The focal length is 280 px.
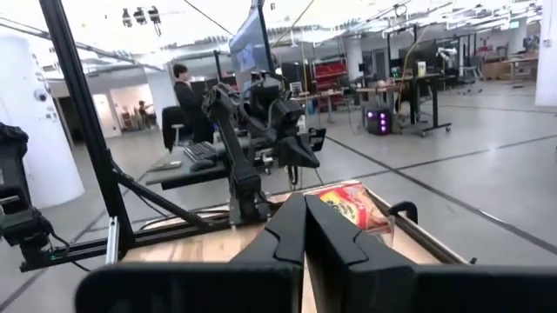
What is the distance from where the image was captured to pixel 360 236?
70 millimetres

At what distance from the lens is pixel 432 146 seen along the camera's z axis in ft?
13.29

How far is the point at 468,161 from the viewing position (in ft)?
11.26

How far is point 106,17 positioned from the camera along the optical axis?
14.541 feet

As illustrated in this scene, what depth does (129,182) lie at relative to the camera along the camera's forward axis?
0.78 m

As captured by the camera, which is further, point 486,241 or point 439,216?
point 439,216

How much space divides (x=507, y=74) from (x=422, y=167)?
12.951 ft

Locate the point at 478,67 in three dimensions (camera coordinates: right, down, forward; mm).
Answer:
(3995, -1799, 5604)

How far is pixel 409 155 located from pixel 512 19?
409.1 centimetres

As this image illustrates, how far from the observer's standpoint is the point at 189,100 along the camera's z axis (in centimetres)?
359.2

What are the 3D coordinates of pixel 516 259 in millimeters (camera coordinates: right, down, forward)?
(1517, 654, 1786)

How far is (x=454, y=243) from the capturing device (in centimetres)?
203.0

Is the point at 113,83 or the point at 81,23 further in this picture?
the point at 113,83

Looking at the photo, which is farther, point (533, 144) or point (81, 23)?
point (81, 23)

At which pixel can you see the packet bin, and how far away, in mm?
[357, 209], 564 mm

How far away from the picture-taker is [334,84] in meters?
5.47

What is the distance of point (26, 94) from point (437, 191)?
15.776ft

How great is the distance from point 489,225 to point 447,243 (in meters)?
0.44
